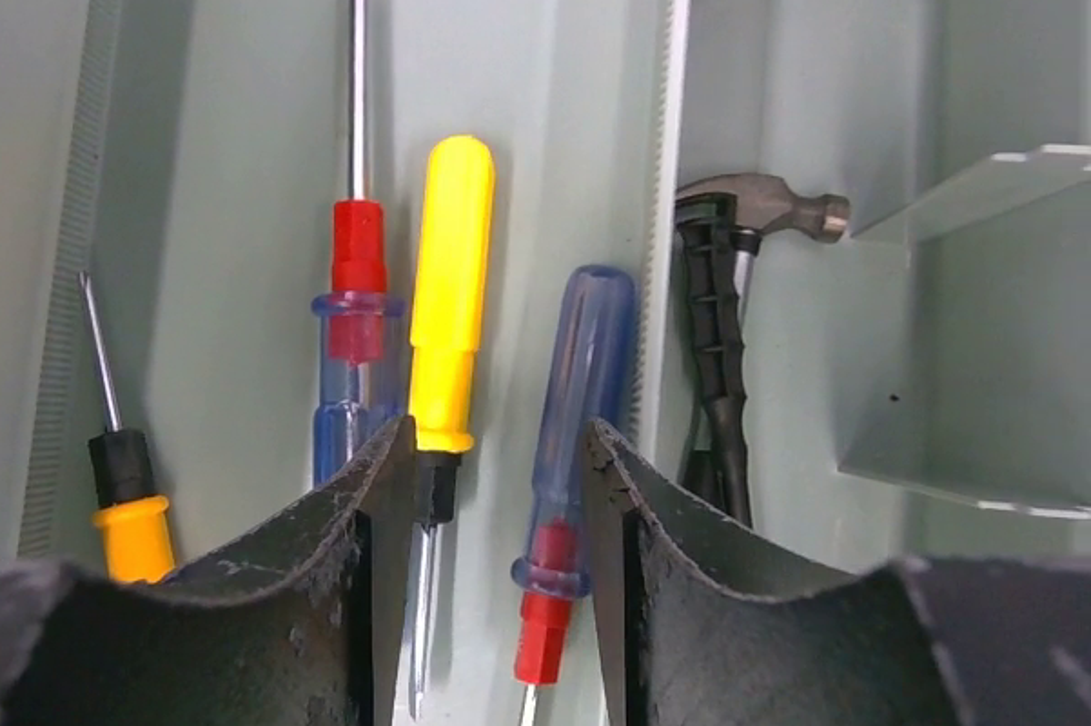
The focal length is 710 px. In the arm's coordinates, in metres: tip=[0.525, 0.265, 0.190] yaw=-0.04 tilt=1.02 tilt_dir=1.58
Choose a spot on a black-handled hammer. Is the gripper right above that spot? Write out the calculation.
Black-handled hammer: at (728, 331)
Spot straight below the gripper: (510, 437)
Gap right in the image ≈ 0.081 m
Gap up in the image ≈ 0.042 m
Image right, in the arm's axes = (cos(yaw), sin(yaw)) = (cos(-0.04), sin(-0.04)) = (0.999, -0.040)
Image up, in the arm's axes = (-sin(yaw), cos(yaw)) = (0.040, 0.999)
Move = gap right * image right + gap up * image up = 0.081 * (0.999, -0.040) + 0.042 * (0.040, 0.999) = (0.083, 0.039) m
Goal = tip + move = (0.525, 0.265) + (0.083, 0.039) = (0.608, 0.304) m
Distance to move = sqrt(0.083^2 + 0.039^2) = 0.092 m
Lined up (within 0.02 m)? 0.092 >= 0.02, so no
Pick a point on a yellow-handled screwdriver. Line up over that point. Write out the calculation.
Yellow-handled screwdriver: at (451, 285)
Spot straight below the gripper: (510, 437)
Gap right in the image ≈ -0.013 m
Gap up in the image ≈ 0.038 m
Image right, in the arm's axes = (cos(yaw), sin(yaw)) = (cos(-0.04), sin(-0.04)) = (0.999, -0.040)
Image up, in the arm's axes = (-sin(yaw), cos(yaw)) = (0.040, 0.999)
Move = gap right * image right + gap up * image up = -0.013 * (0.999, -0.040) + 0.038 * (0.040, 0.999) = (-0.011, 0.038) m
Goal = tip + move = (0.525, 0.265) + (-0.011, 0.038) = (0.514, 0.303) m
Distance to move = sqrt((-0.011)^2 + 0.038^2) = 0.040 m
Lined up before moving (within 0.02 m)? 0.040 >= 0.02, so no
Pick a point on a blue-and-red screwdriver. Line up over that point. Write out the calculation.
Blue-and-red screwdriver: at (578, 376)
Spot straight below the gripper: (510, 437)
Gap right in the image ≈ 0.018 m
Gap up in the image ≈ 0.014 m
Image right, in the arm's axes = (cos(yaw), sin(yaw)) = (cos(-0.04), sin(-0.04)) = (0.999, -0.040)
Image up, in the arm's axes = (-sin(yaw), cos(yaw)) = (0.040, 0.999)
Move = gap right * image right + gap up * image up = 0.018 * (0.999, -0.040) + 0.014 * (0.040, 0.999) = (0.019, 0.013) m
Goal = tip + move = (0.525, 0.265) + (0.019, 0.013) = (0.544, 0.278) m
Distance to move = sqrt(0.019^2 + 0.013^2) = 0.023 m
Lined up before moving (within 0.02 m)? 0.023 >= 0.02, so no
